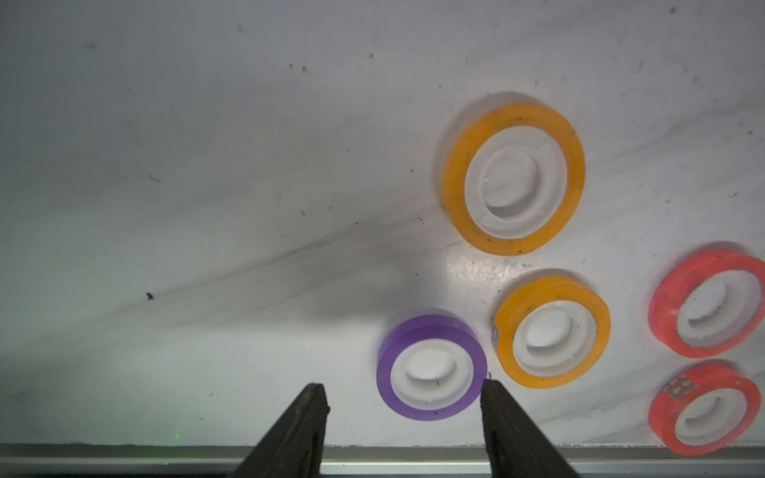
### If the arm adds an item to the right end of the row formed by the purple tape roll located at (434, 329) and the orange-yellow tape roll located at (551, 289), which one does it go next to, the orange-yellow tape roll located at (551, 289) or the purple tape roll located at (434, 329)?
The orange-yellow tape roll

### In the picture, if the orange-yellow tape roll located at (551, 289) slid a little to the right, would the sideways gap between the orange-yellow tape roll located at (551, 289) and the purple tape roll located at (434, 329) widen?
Yes

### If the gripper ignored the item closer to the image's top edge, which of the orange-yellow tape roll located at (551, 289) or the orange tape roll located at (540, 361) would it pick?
The orange tape roll

